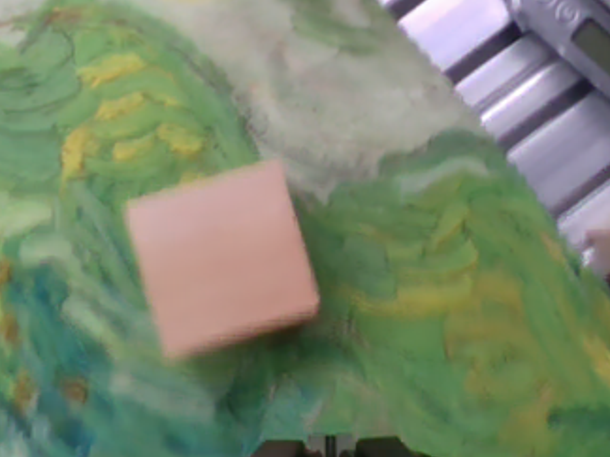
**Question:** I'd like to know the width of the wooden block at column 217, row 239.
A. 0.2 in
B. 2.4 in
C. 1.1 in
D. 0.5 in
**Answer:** B. 2.4 in

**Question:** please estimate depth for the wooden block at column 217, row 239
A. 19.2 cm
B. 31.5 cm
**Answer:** B. 31.5 cm

